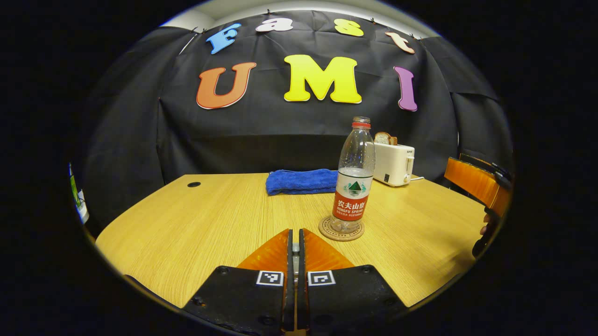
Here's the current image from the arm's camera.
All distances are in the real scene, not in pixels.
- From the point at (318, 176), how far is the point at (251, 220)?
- 27.0 cm.
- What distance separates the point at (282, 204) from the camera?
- 35.4 cm.
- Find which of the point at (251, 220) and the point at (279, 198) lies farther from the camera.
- The point at (279, 198).
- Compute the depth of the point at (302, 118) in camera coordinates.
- 56.0 cm.
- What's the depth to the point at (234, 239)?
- 21.5 cm.
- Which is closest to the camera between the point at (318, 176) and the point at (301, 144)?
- The point at (318, 176).
